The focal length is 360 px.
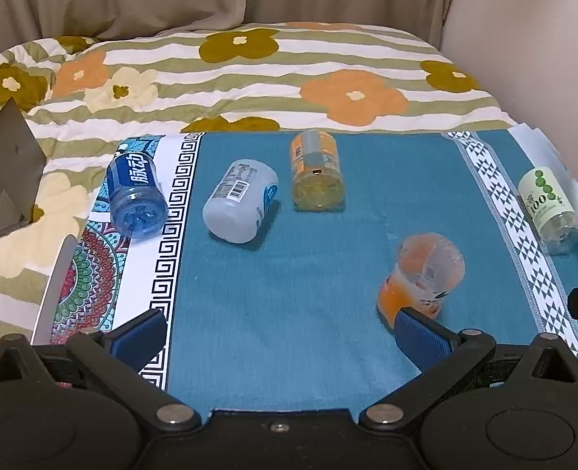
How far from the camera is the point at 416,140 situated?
49.8 centimetres

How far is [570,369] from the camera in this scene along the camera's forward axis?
0.222ft

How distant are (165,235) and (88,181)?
436mm

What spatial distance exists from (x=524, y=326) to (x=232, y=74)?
0.916 metres

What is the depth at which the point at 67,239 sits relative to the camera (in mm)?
328

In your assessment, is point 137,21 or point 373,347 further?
point 137,21

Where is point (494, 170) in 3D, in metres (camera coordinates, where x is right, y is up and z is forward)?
(0.306, 0.095, 0.460)

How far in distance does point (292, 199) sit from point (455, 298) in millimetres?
215

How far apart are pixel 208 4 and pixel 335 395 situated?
133.3 centimetres

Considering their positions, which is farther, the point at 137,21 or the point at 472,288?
the point at 137,21

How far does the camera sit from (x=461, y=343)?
0.311 ft

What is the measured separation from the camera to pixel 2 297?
0.536 m

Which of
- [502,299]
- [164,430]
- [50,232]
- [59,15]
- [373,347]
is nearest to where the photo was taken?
[164,430]

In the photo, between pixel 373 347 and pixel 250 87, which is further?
pixel 250 87

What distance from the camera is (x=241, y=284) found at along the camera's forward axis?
346mm

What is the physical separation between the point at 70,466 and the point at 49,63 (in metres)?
1.465

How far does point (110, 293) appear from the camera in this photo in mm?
331

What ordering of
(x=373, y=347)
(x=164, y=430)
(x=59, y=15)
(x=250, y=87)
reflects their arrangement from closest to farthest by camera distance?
(x=164, y=430), (x=373, y=347), (x=250, y=87), (x=59, y=15)

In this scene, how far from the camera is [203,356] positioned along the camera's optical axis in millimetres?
299

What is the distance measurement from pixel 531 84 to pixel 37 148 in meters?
1.380

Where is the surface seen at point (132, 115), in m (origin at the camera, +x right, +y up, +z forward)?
(-0.410, 0.315, 0.835)

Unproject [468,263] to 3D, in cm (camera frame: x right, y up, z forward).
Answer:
(20.3, -3.3, 36.6)

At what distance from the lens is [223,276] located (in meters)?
0.349
